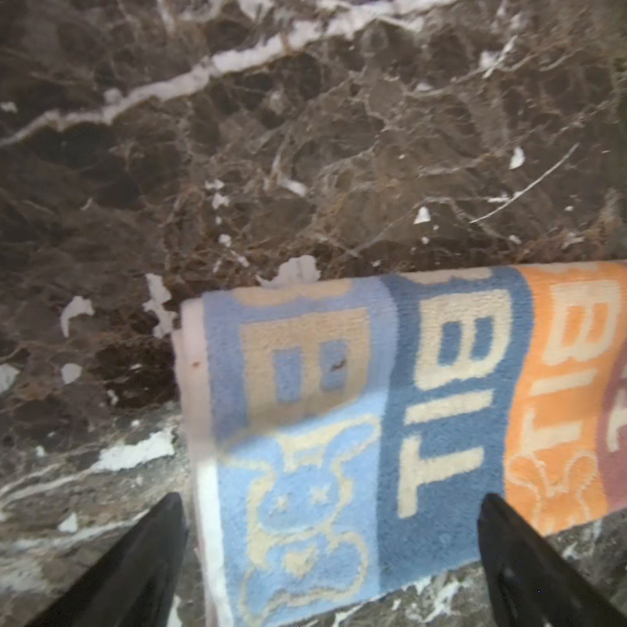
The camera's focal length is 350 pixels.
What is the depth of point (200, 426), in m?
0.105
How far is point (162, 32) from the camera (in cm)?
10.6
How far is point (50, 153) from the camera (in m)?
0.102
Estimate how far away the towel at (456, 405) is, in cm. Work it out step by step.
True size: about 12.0 cm
Edge pixels: (444, 270), (471, 561)
Size in pixels = sqrt((471 - 444)^2 + (561 - 270)^2) = 292 px
Depth = focal length * true size / size in pixels = 350 * 12.0 / 292 = 14.4 cm
